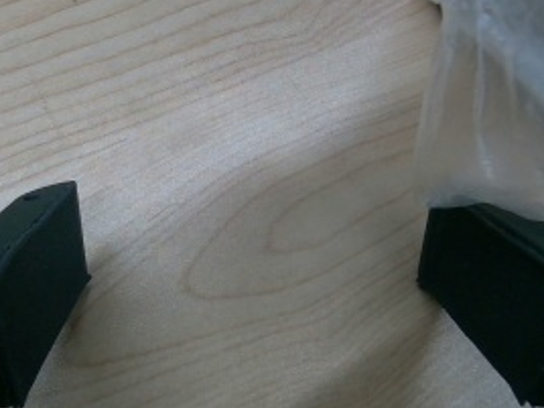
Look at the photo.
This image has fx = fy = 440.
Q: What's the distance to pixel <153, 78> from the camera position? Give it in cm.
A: It's 12.4 centimeters away.
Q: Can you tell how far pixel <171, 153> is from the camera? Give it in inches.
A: Pixel <171, 153> sits about 4.5 inches away.
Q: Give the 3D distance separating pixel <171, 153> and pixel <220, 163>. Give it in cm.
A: Close to 1.3 centimeters.
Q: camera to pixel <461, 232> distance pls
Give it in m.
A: That's 0.083 meters.
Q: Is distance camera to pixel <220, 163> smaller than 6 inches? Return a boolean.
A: true
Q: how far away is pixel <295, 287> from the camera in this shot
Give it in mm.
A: That's 103 millimeters.
